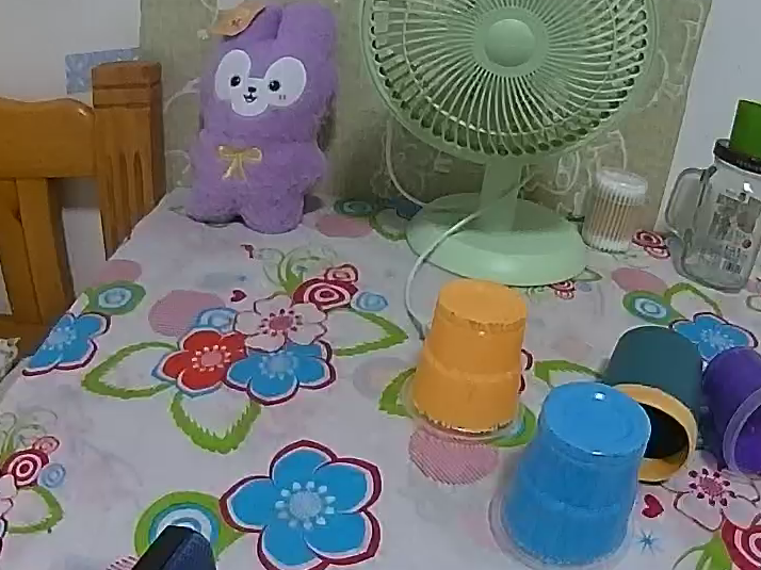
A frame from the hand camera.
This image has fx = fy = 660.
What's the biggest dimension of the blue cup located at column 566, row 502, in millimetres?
That's around 97 mm.
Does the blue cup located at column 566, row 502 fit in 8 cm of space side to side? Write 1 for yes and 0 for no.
1
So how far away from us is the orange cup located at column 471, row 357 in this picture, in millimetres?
The camera is 368 mm from the orange cup located at column 471, row 357.
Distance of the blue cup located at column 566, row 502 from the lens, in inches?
That's 11.8 in.
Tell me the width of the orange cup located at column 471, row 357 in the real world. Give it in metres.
Just about 0.057 m.
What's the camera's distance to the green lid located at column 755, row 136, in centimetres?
About 56.3 cm.
